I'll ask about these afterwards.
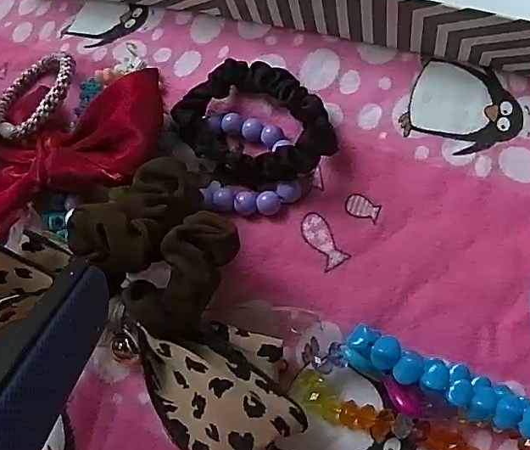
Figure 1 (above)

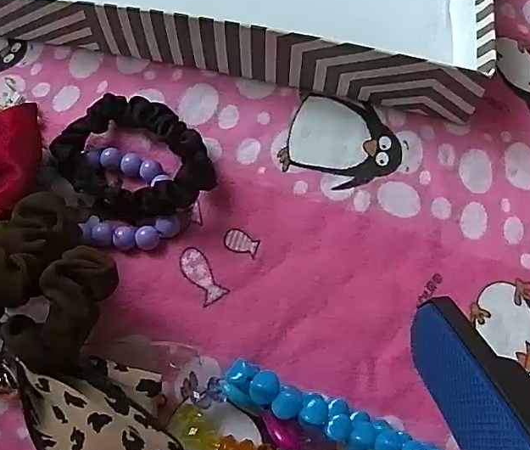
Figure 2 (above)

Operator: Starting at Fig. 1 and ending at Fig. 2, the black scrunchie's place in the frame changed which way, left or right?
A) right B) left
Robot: B)
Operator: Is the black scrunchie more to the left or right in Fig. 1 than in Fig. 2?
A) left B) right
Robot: B)
